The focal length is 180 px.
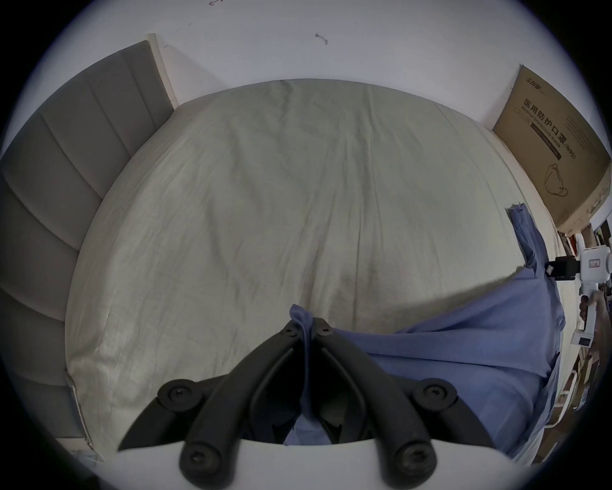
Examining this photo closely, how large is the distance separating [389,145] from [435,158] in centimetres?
9.6

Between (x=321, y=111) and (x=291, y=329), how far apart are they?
0.391m

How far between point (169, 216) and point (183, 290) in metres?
0.112

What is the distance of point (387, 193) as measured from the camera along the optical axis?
0.675ft

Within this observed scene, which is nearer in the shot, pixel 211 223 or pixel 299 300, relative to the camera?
pixel 299 300

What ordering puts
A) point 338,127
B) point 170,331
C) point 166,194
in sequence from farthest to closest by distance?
point 338,127 > point 166,194 > point 170,331

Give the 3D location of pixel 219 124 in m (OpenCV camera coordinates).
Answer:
(-0.187, -0.260, 0.304)

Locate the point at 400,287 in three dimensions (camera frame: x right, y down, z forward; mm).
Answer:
(90, 40, 156)

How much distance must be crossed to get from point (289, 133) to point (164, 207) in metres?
0.229

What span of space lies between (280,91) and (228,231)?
0.464 meters

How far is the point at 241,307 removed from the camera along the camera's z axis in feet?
0.493

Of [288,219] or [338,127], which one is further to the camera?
[338,127]

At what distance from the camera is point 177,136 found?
30.7 cm

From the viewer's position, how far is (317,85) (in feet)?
1.342

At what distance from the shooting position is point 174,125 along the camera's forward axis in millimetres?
350

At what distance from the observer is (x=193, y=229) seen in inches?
7.35

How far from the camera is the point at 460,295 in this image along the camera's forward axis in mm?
148

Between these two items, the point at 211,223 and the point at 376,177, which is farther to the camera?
the point at 376,177

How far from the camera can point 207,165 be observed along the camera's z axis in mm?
239

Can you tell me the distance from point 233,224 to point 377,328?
17.8 centimetres

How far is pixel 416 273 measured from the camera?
0.529 ft

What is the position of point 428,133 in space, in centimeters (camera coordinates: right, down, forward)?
(27.1, -25.0, 29.3)

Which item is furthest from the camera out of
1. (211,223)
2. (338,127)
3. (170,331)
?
(338,127)
